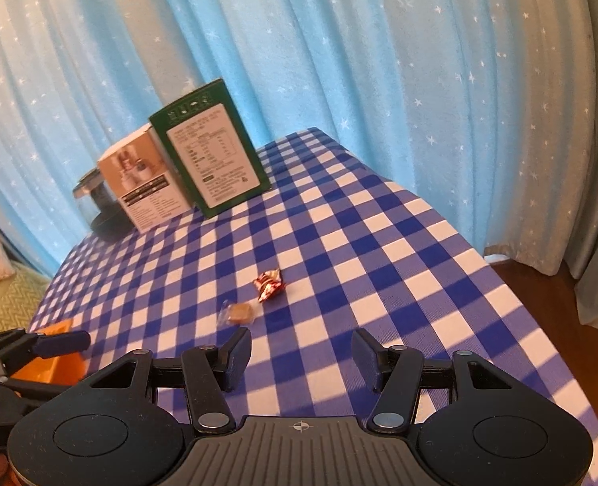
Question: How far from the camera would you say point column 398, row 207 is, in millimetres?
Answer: 355 mm

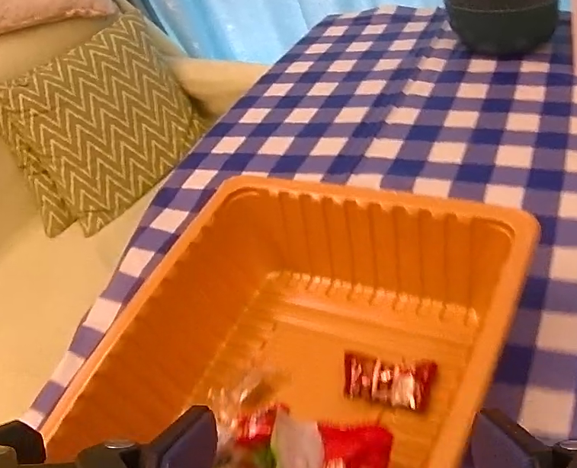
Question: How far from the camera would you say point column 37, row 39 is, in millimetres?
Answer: 1180 mm

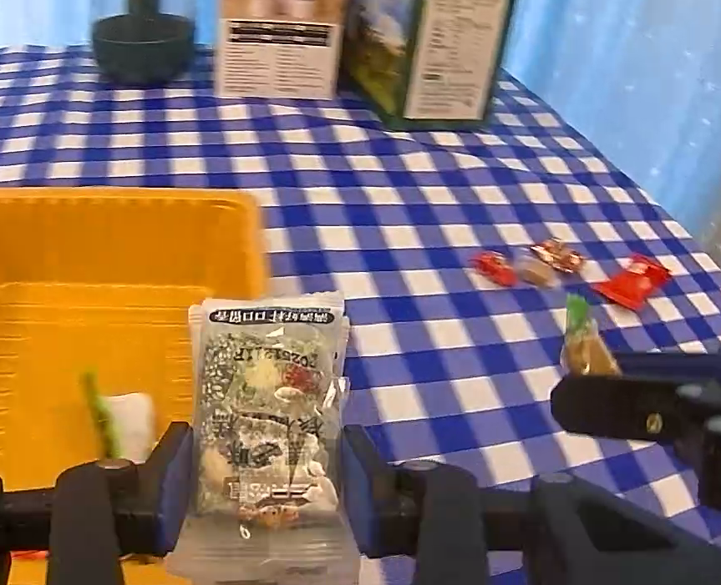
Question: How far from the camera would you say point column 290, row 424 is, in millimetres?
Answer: 149 mm

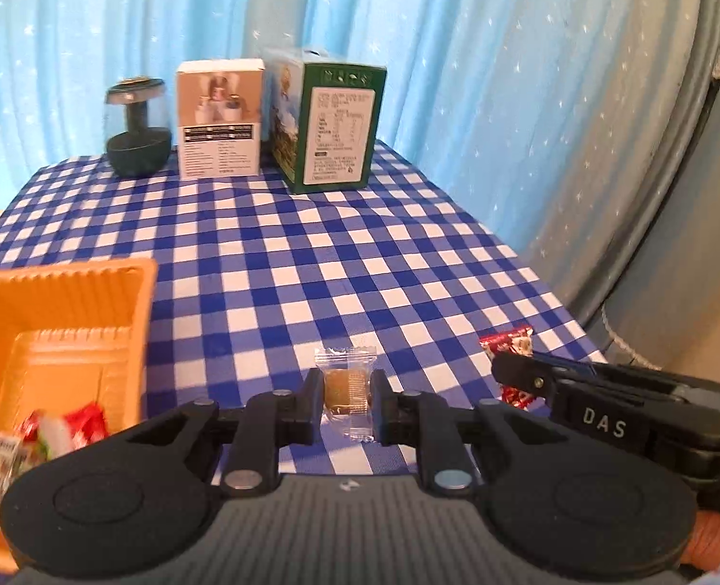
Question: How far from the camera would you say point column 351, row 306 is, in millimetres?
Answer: 379 mm

